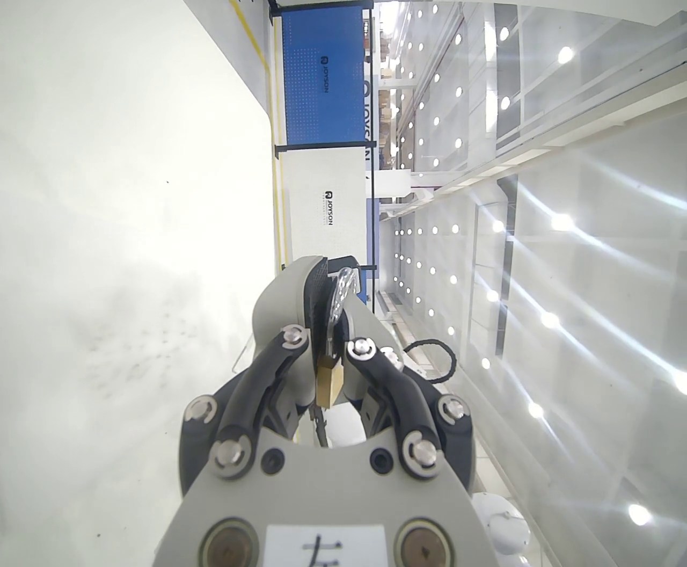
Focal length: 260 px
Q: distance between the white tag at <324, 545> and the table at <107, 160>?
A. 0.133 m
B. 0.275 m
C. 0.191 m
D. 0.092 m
B. 0.275 m
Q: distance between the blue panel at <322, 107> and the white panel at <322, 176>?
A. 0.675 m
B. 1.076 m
A. 0.675 m
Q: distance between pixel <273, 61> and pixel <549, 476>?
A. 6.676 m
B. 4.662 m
A. 6.676 m
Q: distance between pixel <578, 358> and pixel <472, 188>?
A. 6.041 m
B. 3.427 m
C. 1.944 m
B. 3.427 m
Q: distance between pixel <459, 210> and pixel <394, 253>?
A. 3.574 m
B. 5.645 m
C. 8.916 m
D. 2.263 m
D. 2.263 m
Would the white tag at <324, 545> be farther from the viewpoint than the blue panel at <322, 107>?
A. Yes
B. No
B. No
